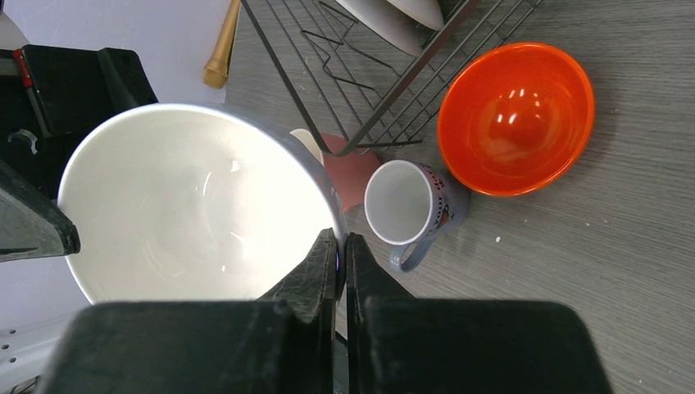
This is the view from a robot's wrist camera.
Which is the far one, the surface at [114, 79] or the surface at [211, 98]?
surface at [211, 98]
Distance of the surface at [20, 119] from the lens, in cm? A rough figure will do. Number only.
19
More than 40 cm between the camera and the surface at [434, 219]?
No.
